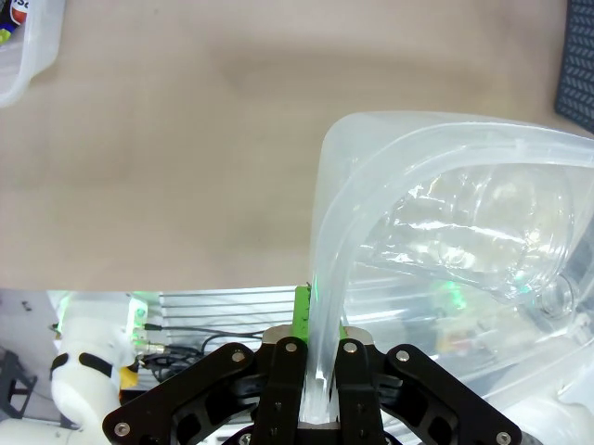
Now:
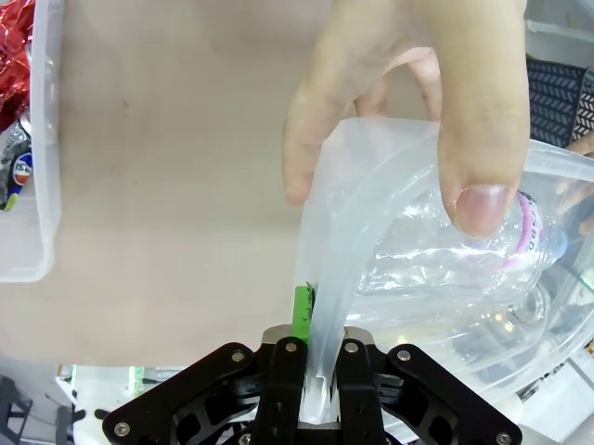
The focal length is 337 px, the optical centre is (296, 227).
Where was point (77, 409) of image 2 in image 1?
[59, 353]
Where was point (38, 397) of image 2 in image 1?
[42, 371]
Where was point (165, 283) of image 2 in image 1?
[178, 152]
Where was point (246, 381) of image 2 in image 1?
on the gripper
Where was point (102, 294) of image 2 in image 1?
[94, 172]
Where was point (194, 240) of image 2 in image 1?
[221, 87]
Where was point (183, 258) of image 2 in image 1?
[204, 113]
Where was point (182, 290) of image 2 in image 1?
[199, 165]
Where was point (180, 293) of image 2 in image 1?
[196, 169]
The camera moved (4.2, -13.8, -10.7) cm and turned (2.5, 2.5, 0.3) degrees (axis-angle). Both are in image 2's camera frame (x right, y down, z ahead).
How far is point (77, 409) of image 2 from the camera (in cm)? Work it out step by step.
Same point in image 1: (59, 353)
Lens distortion: too large to triangulate
Depth ≈ 48.6 cm
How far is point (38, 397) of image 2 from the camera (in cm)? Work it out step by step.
Same point in image 1: (42, 371)
Lens distortion: too large to triangulate
Depth ≈ 164.3 cm
